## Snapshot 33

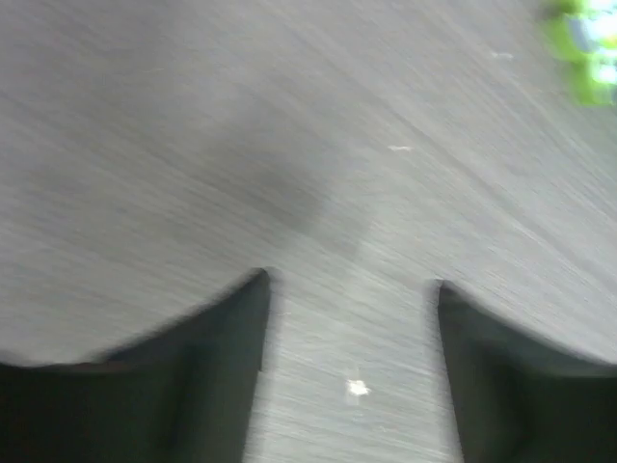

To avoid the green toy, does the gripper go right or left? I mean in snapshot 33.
Left.
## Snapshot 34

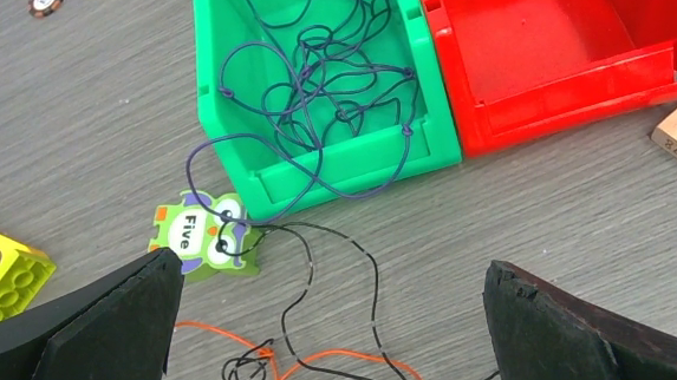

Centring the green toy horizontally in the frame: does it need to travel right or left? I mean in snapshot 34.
Right.
